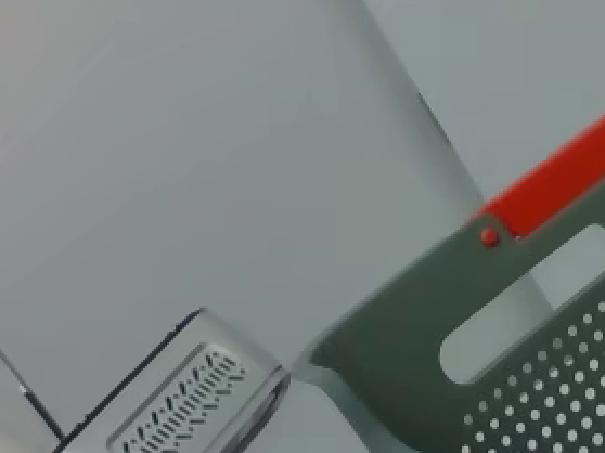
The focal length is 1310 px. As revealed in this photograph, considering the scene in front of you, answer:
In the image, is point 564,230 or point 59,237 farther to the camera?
point 59,237

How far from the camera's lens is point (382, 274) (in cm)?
91.5

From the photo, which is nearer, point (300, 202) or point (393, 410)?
point (393, 410)

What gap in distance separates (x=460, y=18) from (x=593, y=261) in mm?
189

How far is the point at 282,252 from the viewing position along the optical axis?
2.929 ft

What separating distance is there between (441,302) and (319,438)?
0.318 metres

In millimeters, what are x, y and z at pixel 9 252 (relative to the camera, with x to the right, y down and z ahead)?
(-180, 17, 835)

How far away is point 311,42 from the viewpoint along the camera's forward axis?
0.909m

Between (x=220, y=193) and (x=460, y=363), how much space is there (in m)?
0.213

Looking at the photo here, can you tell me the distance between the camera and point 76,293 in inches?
33.31

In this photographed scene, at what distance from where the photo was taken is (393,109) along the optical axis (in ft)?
3.036

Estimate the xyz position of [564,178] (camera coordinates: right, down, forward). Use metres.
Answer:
(0.127, -0.023, 0.631)

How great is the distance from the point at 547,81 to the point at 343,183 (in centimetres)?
17.2

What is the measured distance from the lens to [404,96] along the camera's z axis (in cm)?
92.8

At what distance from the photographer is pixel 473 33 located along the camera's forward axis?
0.846 m

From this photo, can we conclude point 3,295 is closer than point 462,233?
No

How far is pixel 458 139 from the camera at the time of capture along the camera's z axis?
92.8cm

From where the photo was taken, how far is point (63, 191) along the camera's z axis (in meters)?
0.849

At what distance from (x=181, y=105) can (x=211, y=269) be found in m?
0.110

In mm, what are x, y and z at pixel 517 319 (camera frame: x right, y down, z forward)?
(157, 68, 951)

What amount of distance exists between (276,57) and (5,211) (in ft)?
0.678
